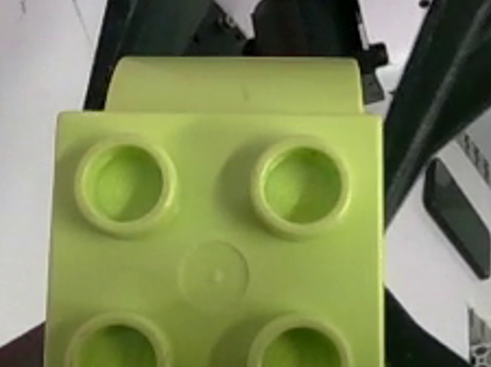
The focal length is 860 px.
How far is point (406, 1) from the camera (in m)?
0.486
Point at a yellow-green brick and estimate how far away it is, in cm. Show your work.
Pixel: (217, 346)
Endpoints: (49, 317), (380, 317)
Size in the image = 380 − 49 = 331 px
Real size ≈ 3.3 cm
Distance from the camera = focal length × real size ÷ size in the image = 860 × 3.3 ÷ 331 = 8.6 cm
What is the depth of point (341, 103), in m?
0.101
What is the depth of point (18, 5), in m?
0.489
